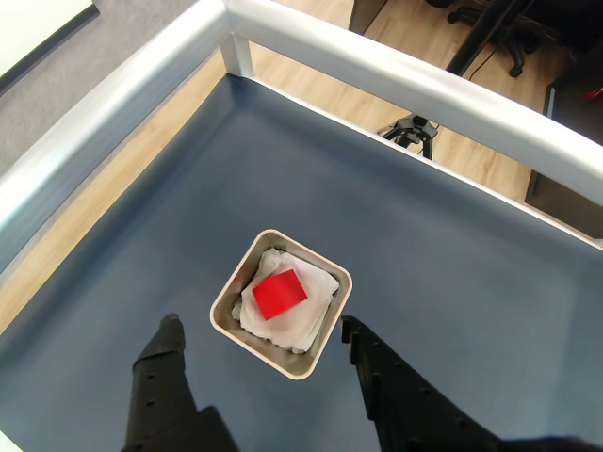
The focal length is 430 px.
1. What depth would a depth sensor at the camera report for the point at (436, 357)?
28 centimetres.
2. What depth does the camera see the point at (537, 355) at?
27 centimetres.
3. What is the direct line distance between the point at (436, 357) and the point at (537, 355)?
9 centimetres.
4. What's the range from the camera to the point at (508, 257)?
30 centimetres.
